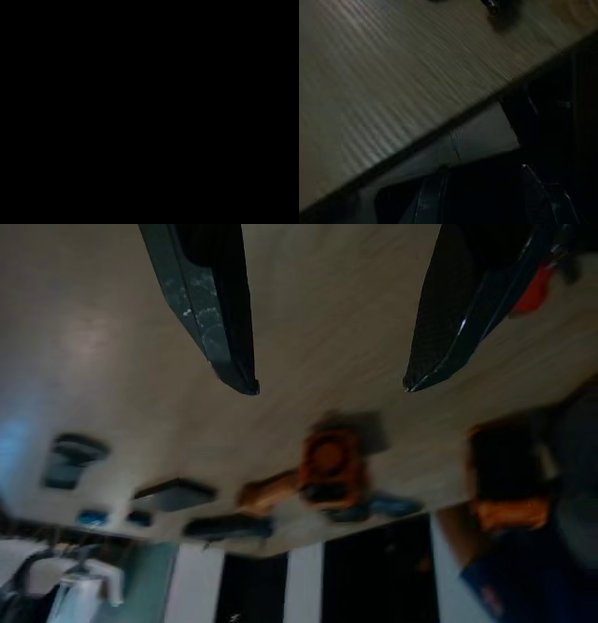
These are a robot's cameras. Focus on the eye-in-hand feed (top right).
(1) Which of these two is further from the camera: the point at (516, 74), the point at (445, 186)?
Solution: the point at (516, 74)
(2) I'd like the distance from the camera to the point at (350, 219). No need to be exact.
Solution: 35 inches
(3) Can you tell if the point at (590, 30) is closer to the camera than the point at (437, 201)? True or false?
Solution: false
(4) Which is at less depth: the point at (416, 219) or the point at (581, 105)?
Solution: the point at (416, 219)
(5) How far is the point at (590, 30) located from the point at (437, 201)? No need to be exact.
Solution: 4 inches
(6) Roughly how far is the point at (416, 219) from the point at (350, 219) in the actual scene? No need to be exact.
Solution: 36 inches
